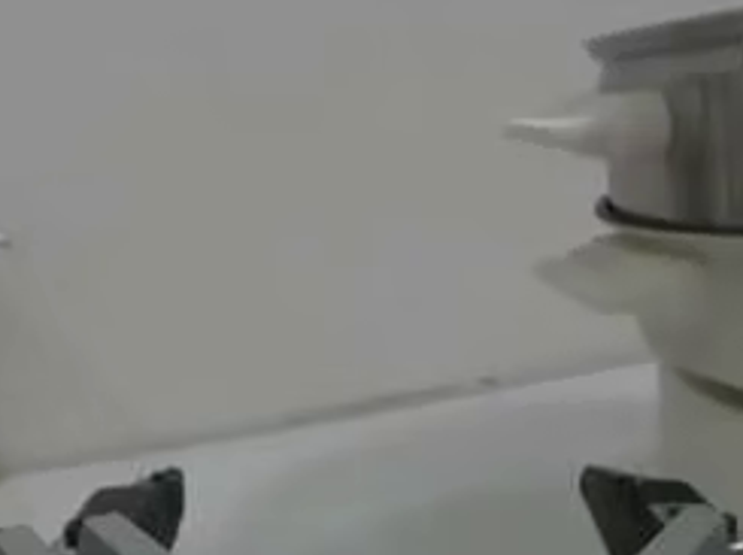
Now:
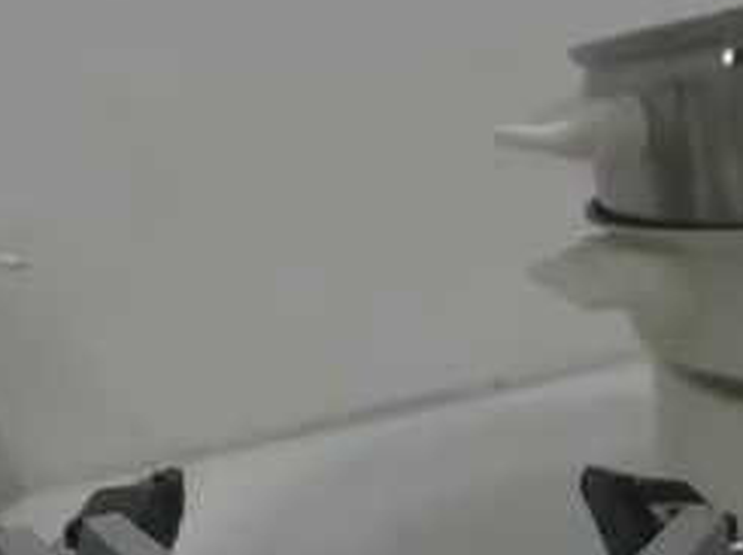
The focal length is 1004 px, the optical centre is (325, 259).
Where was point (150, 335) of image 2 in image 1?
[134, 321]
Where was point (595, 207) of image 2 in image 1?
[606, 206]
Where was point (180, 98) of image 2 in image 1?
[174, 79]
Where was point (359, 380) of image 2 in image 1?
[346, 375]
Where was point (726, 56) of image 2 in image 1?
out of view
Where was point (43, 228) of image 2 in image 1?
[28, 207]
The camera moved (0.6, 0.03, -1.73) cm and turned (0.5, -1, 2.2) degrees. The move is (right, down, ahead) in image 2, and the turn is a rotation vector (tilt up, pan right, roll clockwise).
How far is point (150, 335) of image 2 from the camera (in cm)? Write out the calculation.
Match in image 1: (134, 321)
Lens distortion: small
Corrected for the turn = (134, 321) rotated by (-0.5, 1, -2.2) degrees = (155, 337)
Disparity in x = 155 − 150 = 5 px, too small to triangulate
Estimated depth ≈ 76.4 cm
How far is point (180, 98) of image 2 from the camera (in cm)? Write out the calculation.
Match in image 1: (174, 79)
Lens distortion: small
Corrected for the turn = (174, 79) rotated by (-0.5, 1, -2.2) degrees = (185, 94)
Disparity in x = 185 − 180 = 5 px, too small to triangulate
Estimated depth ≈ 72.3 cm
